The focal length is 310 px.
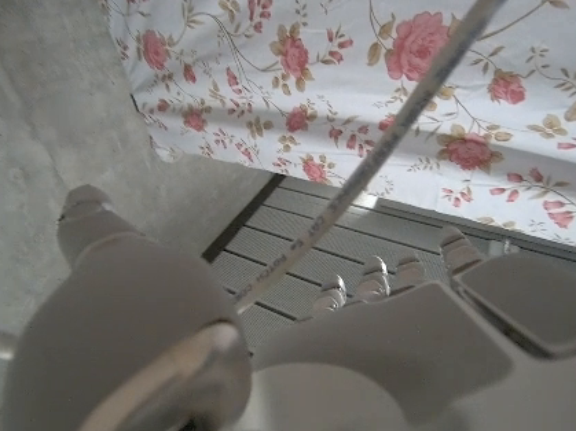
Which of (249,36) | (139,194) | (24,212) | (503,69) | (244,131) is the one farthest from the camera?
(139,194)

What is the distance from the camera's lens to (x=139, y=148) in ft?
3.60

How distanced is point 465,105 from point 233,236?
4.045 ft

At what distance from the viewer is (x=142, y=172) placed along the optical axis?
1127 mm

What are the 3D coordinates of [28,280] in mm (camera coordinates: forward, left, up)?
(840, 732, -170)

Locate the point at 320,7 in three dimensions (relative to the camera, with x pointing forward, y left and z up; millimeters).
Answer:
(494, -51, 300)

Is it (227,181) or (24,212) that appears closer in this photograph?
(24,212)

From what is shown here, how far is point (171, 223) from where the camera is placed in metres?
1.32

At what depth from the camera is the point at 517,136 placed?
1.523 ft

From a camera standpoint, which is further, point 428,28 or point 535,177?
point 535,177

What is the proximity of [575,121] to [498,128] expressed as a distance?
0.09m

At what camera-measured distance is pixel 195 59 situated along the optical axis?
26.91 inches

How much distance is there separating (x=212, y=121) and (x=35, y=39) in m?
0.47

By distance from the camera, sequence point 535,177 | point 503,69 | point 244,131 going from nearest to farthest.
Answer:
1. point 503,69
2. point 535,177
3. point 244,131

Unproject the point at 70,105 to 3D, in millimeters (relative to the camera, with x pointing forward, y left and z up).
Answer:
(860, 613, 285)

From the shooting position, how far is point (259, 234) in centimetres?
153.7

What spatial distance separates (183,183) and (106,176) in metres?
0.36

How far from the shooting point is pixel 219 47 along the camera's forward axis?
24.91 inches

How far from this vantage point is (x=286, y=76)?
59.5 centimetres

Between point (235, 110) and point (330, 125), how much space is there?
0.23m

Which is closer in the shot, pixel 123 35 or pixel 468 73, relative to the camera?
pixel 468 73

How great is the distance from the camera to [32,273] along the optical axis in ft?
2.79

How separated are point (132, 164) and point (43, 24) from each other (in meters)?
0.42
